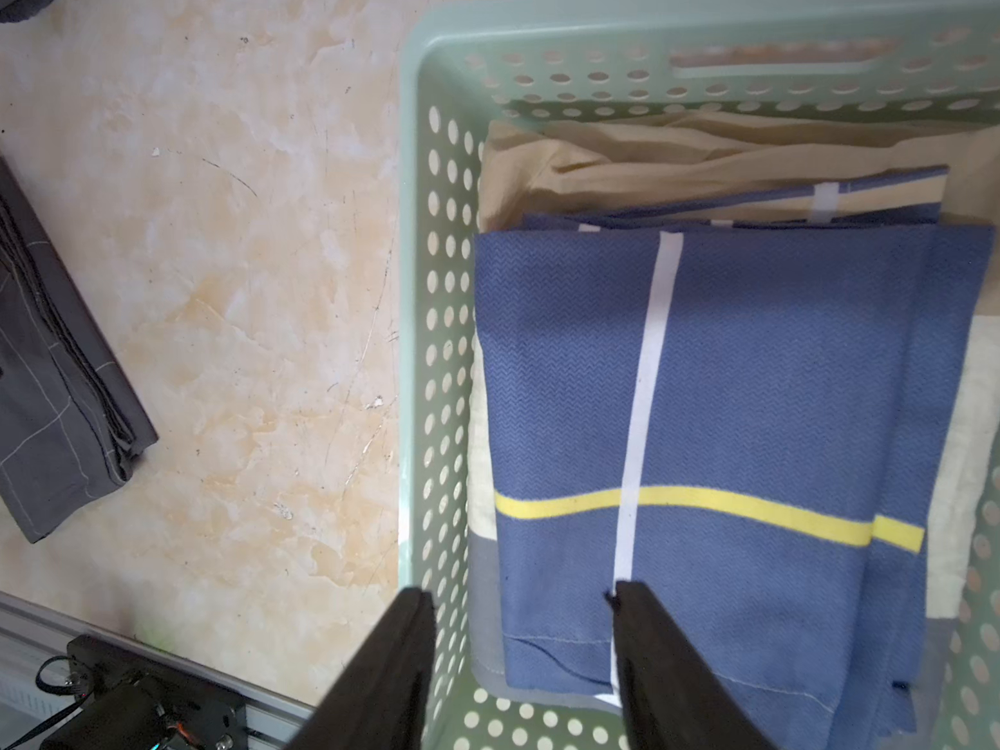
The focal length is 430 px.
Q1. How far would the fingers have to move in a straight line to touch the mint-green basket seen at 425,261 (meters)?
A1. 0.129 meters.

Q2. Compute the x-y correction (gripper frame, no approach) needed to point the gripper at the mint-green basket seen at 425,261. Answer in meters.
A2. Go 0.037 meters to the left and 0.048 meters up.

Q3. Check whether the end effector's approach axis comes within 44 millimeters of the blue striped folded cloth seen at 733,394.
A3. No.

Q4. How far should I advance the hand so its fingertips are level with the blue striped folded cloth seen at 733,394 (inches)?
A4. About 3.4 inches along the axis.

